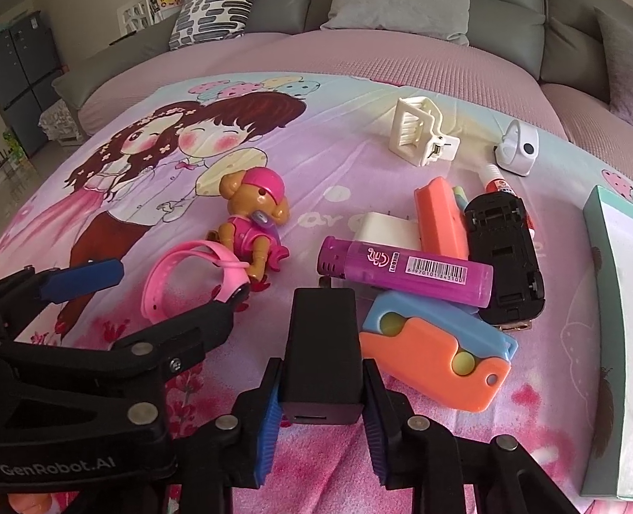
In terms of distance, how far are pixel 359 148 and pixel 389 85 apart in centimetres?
17.8

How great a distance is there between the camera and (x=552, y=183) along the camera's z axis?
0.21 metres

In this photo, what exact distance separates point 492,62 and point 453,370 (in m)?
0.71

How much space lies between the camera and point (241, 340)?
0.15 meters

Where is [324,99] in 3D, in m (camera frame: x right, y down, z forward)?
(0.009, -0.184, 0.312)

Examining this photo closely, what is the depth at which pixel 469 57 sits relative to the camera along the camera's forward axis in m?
0.48

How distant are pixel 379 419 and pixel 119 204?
28.5cm

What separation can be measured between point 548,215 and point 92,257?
376 mm

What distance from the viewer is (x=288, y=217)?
198mm

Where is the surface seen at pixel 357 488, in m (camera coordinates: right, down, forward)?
(0.018, 0.097, 0.097)

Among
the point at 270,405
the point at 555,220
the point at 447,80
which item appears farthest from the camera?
the point at 447,80

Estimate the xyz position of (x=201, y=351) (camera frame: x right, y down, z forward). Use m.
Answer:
(-0.041, 0.032, 0.095)

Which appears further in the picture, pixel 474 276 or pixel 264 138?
pixel 264 138

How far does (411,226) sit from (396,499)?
0.448 feet

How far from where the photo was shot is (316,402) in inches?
3.57

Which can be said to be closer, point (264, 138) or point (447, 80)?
point (264, 138)

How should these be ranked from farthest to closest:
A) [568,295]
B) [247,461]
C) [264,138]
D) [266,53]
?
1. [266,53]
2. [264,138]
3. [568,295]
4. [247,461]

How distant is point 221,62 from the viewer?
1.880 ft

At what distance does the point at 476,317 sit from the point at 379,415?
0.07 meters

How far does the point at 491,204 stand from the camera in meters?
0.14

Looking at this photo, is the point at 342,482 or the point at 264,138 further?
the point at 264,138

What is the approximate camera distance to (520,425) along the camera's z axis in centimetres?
10.3

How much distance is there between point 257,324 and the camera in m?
0.15
